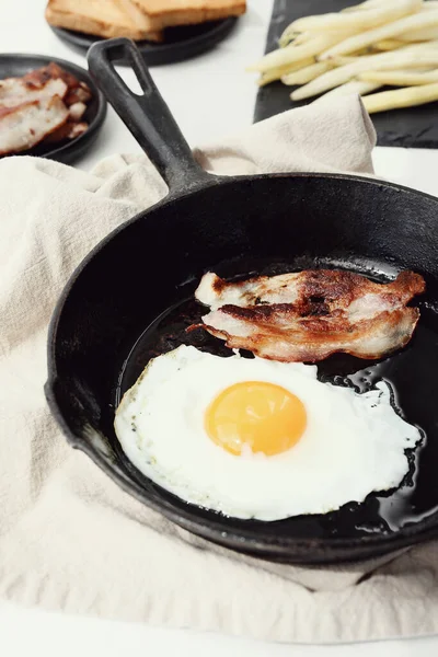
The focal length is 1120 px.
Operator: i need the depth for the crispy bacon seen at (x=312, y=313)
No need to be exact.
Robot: 53 cm
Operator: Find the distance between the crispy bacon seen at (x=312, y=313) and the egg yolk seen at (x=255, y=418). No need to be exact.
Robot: 9 cm
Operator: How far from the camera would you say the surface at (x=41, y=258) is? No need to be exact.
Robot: 54 cm
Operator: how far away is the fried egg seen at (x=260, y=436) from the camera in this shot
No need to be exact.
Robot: 46 cm
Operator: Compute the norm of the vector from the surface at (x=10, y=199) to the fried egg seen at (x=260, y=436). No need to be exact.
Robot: 20 cm
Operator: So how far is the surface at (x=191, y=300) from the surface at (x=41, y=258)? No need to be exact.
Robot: 8 cm
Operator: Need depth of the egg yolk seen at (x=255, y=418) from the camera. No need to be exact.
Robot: 46 cm
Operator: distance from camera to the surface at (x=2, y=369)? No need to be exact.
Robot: 52 cm
